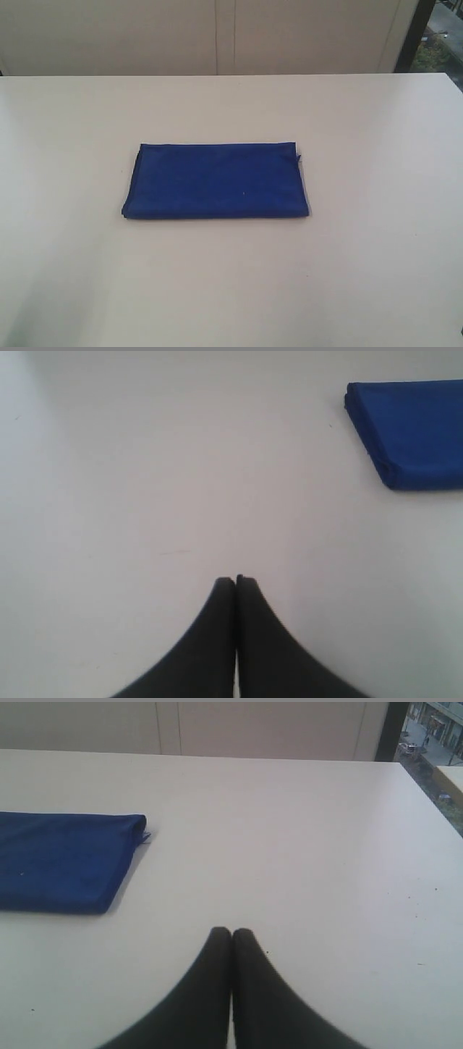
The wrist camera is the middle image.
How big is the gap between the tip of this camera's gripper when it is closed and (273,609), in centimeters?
13.0

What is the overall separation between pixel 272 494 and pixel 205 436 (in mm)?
118

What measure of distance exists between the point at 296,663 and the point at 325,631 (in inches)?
6.80

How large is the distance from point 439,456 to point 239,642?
1.044ft

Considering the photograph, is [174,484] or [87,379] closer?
[174,484]

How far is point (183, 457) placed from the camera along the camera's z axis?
0.37 metres

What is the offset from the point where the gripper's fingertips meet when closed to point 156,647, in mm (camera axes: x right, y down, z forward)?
(-47, 55, 104)

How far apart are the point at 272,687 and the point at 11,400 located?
517 mm

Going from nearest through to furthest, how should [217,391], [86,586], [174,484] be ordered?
[86,586] → [174,484] → [217,391]

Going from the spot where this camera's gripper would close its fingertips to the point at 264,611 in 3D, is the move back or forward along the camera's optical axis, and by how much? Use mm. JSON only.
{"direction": "back", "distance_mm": 27}

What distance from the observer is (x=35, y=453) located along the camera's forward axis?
0.38m

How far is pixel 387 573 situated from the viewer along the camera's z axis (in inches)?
10.22

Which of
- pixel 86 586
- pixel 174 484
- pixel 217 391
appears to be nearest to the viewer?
pixel 86 586

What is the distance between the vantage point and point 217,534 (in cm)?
29.0

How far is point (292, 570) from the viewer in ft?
0.86

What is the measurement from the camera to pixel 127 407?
44.4cm

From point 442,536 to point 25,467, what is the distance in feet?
1.26

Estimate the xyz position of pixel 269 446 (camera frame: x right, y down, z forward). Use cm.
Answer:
(4.3, -6.6, 37.8)

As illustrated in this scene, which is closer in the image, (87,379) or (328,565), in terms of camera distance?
(328,565)

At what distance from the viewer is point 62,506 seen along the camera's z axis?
0.32 meters

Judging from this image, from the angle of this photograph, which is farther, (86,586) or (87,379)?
(87,379)

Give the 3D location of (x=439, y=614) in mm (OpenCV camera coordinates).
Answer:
(137, 69, 236)

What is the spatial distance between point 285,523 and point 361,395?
0.20 m

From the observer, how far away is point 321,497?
0.32m

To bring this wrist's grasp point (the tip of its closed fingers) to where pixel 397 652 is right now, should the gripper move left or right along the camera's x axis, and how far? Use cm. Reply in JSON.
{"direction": "right", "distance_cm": 10.0}

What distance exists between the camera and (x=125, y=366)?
0.53 m

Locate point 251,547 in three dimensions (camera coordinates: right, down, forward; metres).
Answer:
(0.017, 0.031, 0.279)
